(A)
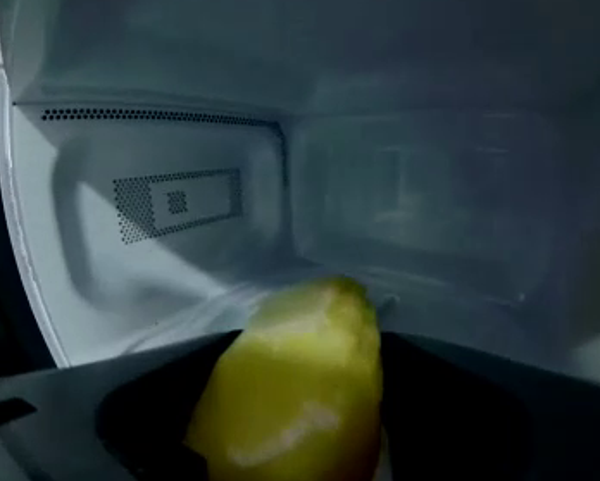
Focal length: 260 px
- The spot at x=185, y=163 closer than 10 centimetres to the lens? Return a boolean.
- False
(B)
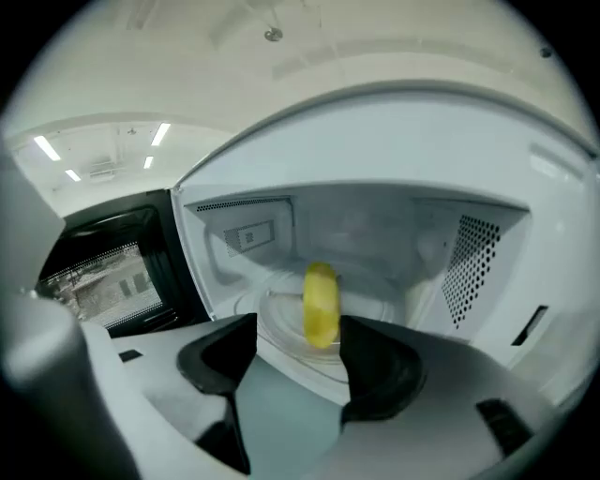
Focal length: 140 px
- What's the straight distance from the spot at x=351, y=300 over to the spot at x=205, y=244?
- Roughly 24.3 centimetres.
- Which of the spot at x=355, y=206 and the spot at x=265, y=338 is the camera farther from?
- The spot at x=355, y=206.
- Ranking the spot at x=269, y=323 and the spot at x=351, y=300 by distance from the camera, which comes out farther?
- The spot at x=351, y=300.
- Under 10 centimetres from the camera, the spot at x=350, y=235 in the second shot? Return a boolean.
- False
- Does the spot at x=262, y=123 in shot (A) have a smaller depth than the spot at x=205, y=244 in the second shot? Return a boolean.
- False
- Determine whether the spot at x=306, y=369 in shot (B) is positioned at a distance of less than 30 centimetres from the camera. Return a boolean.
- True
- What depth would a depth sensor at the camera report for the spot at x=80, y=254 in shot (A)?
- Roughly 14.2 centimetres.
